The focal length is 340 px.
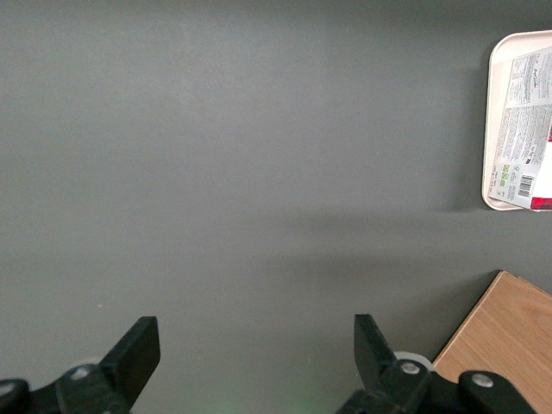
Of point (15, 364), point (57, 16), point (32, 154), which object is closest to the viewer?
point (57, 16)

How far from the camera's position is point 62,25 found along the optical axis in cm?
49.1

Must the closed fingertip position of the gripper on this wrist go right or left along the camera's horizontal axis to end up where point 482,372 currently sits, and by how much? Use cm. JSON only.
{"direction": "right", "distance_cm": 7.3}

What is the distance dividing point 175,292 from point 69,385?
516 mm

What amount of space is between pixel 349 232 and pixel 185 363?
15.36 inches

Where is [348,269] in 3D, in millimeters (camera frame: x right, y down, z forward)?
(120, 100, 579)

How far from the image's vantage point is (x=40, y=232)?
22.28 inches

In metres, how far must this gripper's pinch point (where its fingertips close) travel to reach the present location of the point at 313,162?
0.402

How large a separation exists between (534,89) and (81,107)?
66.6 cm

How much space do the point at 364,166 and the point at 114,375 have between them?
1.592ft

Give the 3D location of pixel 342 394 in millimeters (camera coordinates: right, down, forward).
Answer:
(123, 351, 638)

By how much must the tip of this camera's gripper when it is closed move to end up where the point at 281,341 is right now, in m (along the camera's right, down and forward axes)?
(0.018, 0.187, 0.449)

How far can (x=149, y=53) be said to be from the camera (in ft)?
1.641

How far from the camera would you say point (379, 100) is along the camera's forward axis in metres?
0.515

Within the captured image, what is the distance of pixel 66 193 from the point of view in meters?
0.550

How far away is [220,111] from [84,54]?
0.219 meters

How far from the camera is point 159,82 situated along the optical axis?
20.06 inches

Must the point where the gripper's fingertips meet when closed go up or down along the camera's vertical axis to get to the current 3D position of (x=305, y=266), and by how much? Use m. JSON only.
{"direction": "down", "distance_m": 0.043}

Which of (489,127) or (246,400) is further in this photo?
(246,400)

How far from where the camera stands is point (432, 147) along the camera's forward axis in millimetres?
531

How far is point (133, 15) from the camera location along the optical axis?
19.20 inches

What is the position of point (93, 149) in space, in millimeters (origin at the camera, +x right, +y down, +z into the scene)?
(-297, -99, 533)

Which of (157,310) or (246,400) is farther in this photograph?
(246,400)

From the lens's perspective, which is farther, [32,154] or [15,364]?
[15,364]

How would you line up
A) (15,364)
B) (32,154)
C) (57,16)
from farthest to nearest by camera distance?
(15,364), (32,154), (57,16)

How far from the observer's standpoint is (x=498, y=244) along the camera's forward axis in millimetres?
567
